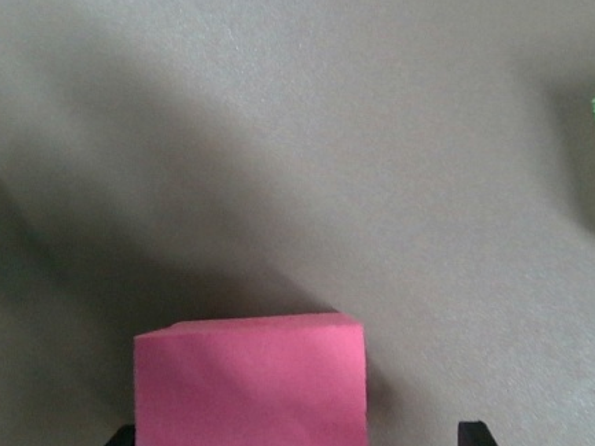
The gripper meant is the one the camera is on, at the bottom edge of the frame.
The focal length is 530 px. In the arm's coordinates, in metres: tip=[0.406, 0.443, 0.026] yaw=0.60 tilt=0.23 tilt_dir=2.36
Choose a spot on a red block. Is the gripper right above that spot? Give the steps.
Red block: pixel (254, 437)
Where the gripper would land: (304, 431)
Offset right in the picture ≈ -0.009 m
Offset up in the picture ≈ 0.006 m
Picture right, in the arm's axes = (cos(yaw), sin(yaw)) = (cos(0.60), sin(0.60)) = (0.825, 0.565)
Picture up, in the arm's axes = (-sin(yaw), cos(yaw)) = (-0.565, 0.825)
Move = offset right * picture right + offset up * picture up = -0.009 * (0.825, 0.565) + 0.006 * (-0.565, 0.825) = (-0.011, 0.000) m
Goal = tip + move = (0.406, 0.443) + (-0.011, 0.000) = (0.395, 0.443) m
Length of the move = sqrt((-0.011)^2 + 0.000^2) = 0.011 m
Lined up (within 0.02 m)? 0.011 < 0.02, so yes
